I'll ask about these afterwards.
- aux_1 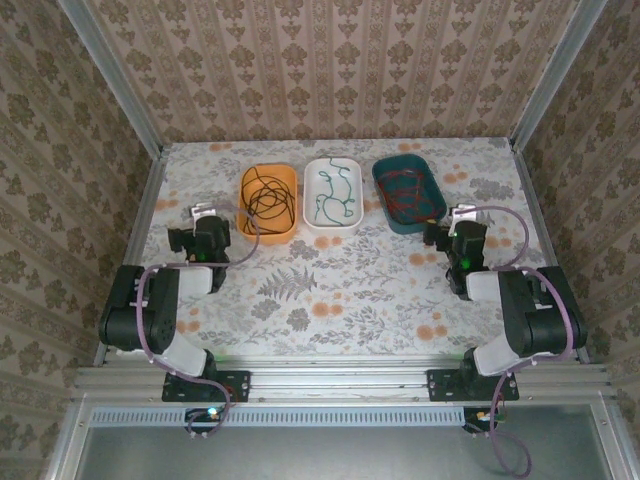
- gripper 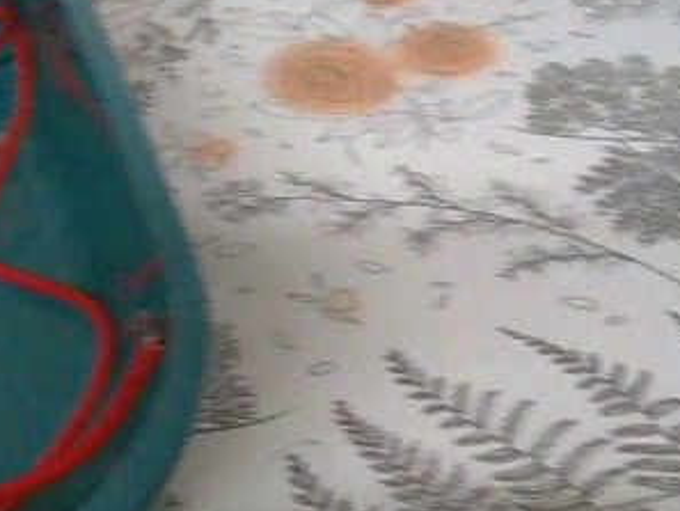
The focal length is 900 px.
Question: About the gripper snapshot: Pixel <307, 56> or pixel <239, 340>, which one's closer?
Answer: pixel <239, 340>

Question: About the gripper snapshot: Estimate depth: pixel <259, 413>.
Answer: 0.196 m

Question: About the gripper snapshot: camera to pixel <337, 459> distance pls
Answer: 0.190 m

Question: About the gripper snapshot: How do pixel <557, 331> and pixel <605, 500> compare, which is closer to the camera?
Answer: pixel <605, 500>

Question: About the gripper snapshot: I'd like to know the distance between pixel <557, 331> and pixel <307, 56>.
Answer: 0.126 m

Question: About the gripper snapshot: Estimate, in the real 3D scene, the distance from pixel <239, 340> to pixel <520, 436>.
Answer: 0.067 m

